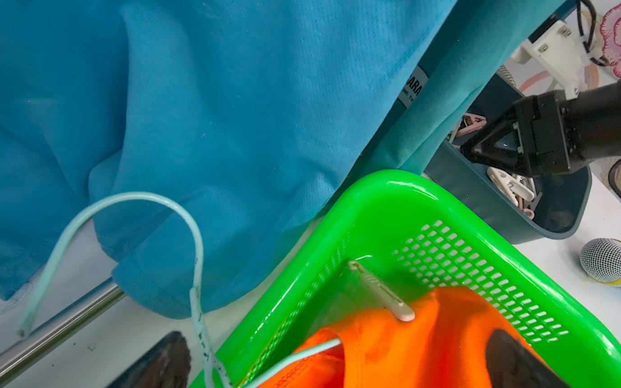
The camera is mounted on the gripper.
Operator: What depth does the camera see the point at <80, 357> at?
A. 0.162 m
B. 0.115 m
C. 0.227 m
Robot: C
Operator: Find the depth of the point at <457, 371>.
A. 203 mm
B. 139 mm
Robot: A
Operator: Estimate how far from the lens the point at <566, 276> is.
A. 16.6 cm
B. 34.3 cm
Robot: B
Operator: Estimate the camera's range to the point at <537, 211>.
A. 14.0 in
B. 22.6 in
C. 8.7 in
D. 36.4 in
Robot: A
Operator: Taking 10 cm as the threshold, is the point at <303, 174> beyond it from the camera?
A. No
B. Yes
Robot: B
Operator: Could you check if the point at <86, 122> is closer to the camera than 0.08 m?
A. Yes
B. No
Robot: B
